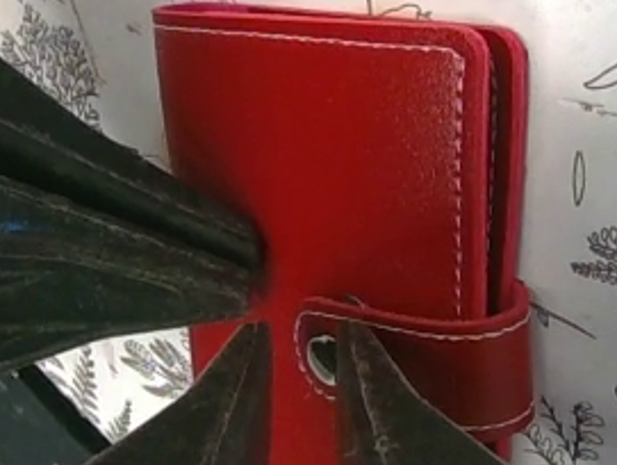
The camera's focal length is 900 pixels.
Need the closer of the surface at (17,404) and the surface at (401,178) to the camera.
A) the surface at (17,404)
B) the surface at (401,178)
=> B) the surface at (401,178)
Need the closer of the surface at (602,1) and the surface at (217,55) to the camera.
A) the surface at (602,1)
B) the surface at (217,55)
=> A) the surface at (602,1)
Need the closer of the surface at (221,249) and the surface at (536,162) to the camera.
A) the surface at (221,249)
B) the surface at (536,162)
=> B) the surface at (536,162)
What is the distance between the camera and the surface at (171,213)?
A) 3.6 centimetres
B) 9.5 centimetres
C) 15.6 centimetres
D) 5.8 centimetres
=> C) 15.6 centimetres
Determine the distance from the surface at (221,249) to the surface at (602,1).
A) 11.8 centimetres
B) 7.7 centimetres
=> B) 7.7 centimetres
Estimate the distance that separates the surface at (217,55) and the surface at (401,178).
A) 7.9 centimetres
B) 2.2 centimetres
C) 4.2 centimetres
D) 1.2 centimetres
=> C) 4.2 centimetres
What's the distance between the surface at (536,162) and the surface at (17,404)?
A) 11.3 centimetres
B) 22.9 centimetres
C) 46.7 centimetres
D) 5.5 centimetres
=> B) 22.9 centimetres
